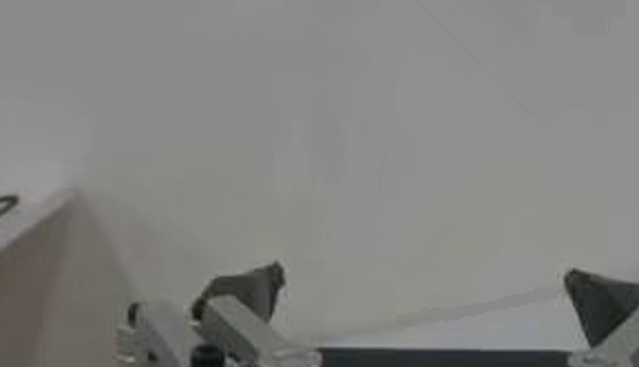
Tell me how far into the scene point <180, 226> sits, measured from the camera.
~0.707 m
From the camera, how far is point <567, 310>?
~0.647 m
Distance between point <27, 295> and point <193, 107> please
~0.256 m
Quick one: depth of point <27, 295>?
~0.751 m
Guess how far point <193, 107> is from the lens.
~0.667 m
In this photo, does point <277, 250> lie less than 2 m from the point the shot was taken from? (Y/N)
Y
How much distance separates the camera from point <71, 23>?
~0.656 m
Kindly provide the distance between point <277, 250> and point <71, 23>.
~0.276 m
